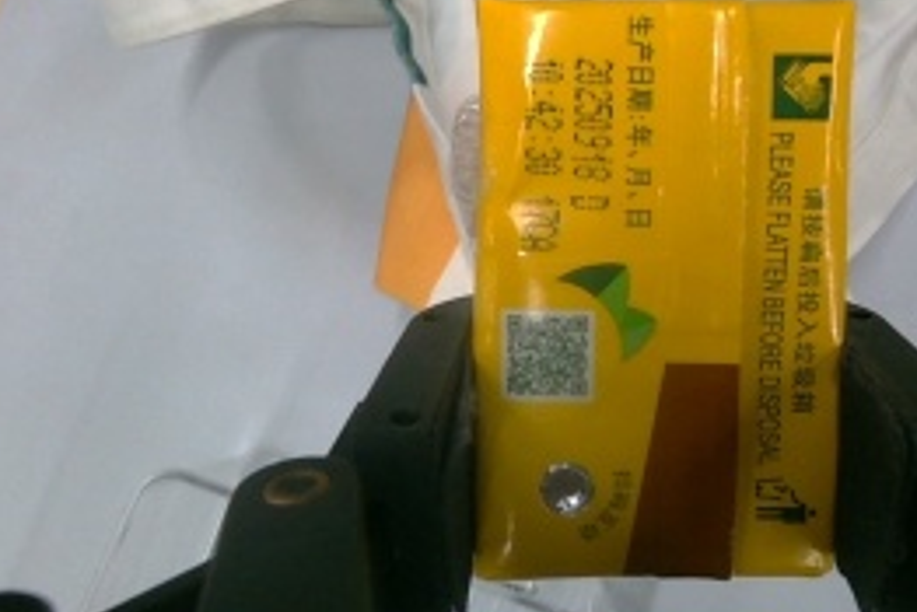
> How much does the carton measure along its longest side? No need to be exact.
Around 0.06 metres.
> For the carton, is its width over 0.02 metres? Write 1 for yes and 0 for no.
1
